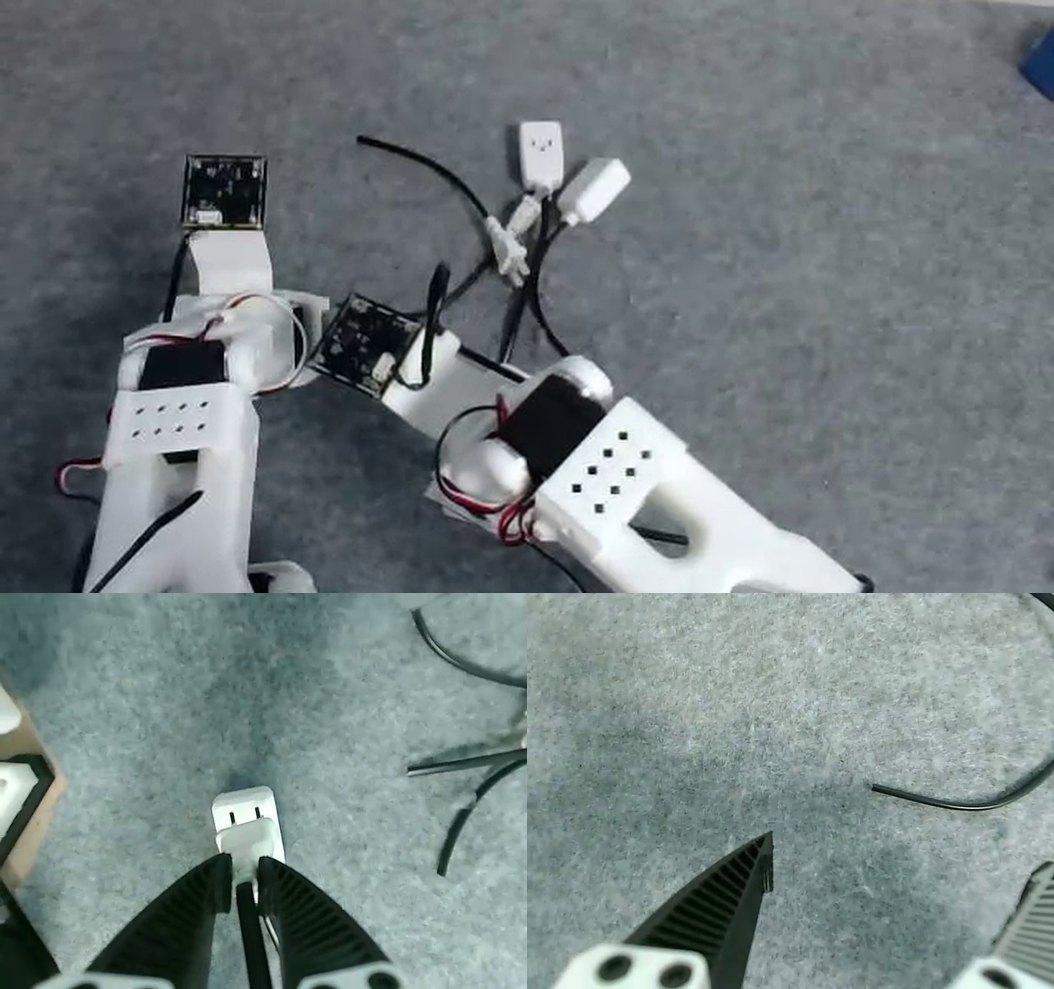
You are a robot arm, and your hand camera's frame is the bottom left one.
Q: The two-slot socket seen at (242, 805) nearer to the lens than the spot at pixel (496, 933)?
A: yes
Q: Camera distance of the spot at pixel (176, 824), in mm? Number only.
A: 188
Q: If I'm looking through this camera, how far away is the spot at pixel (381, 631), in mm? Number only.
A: 178
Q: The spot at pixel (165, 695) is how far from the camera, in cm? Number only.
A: 17.6
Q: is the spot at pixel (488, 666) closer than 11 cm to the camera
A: no
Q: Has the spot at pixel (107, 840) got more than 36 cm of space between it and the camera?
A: no
